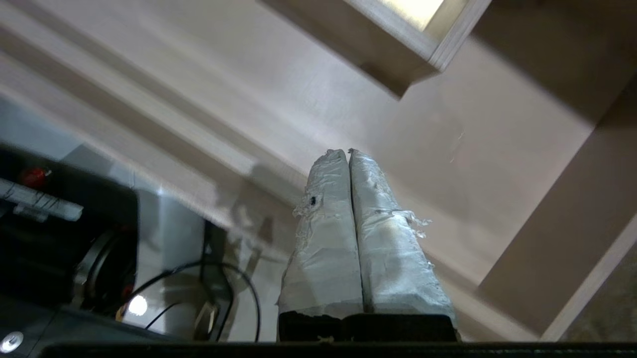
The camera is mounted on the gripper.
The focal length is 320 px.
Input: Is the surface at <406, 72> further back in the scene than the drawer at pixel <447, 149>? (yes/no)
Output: No.
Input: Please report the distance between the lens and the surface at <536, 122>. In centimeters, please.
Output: The camera is 41.3 centimeters from the surface at <536, 122>.
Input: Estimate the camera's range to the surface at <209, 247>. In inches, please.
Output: Roughly 18.3 inches.
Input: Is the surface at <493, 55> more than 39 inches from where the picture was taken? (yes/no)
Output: No.
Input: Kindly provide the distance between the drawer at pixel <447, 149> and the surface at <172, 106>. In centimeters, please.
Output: Estimated: 34.5 centimeters.
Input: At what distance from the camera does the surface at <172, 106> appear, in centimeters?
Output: 38.0 centimeters.
